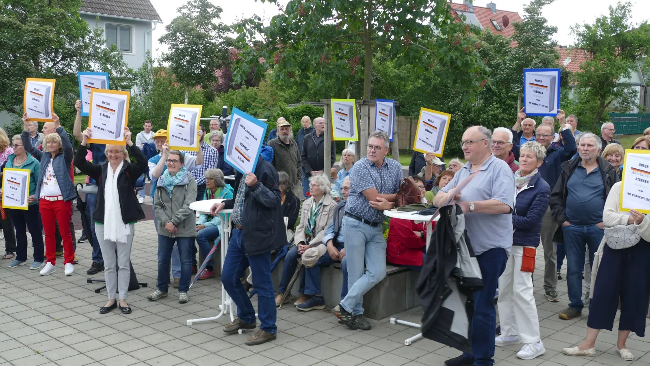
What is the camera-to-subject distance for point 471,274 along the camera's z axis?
15.6ft

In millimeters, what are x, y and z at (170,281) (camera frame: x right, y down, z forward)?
(-2101, 1339, 8281)

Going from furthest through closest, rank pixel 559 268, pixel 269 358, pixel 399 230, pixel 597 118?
pixel 597 118, pixel 559 268, pixel 399 230, pixel 269 358

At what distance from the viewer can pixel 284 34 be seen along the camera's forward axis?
898cm

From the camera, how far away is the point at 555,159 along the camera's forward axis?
8016 mm

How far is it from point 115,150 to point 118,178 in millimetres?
328

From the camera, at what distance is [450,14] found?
29.7ft

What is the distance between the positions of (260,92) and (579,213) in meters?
27.4

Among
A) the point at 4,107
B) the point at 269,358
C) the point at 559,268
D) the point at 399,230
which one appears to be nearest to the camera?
the point at 269,358

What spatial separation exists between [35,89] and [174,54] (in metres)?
31.2

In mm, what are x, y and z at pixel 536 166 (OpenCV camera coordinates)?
(2108, -164, 6074)

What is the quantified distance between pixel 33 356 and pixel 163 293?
6.62 ft

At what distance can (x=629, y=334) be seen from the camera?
5.88m

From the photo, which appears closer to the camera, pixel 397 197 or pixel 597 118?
pixel 397 197

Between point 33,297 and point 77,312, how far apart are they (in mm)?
1001

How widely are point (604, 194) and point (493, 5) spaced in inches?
2356

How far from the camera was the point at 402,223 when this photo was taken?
21.4 feet

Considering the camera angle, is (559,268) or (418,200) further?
(559,268)

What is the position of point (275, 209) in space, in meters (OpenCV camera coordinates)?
(-0.47, 0.25, 5.75)

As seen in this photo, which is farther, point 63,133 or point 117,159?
point 63,133

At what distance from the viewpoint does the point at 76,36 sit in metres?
22.1

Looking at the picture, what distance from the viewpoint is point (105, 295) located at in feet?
25.2

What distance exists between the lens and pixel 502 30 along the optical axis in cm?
5650
